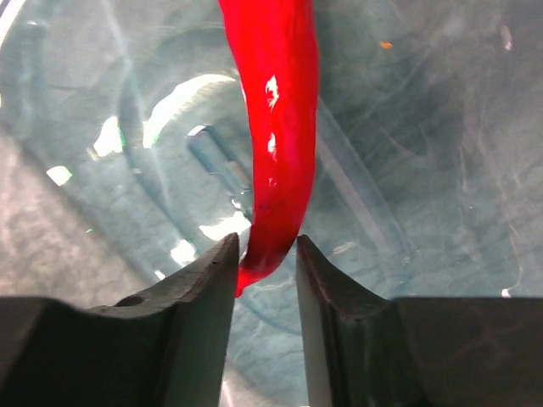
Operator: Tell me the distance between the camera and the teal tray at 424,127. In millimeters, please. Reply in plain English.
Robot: I'd estimate 143 mm.
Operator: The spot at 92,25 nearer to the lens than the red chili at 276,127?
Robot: No.
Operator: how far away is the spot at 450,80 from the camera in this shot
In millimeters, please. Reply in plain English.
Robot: Somewhere near 134 mm.
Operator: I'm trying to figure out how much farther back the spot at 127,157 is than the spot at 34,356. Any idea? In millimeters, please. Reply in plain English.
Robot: Looks like 136 mm.
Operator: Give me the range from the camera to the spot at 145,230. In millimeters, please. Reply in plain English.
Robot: 184 mm, roughly.
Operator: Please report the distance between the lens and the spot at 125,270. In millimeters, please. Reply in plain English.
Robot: It's roughly 198 mm from the lens.
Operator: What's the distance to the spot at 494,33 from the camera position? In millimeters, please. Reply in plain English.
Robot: The depth is 126 mm.
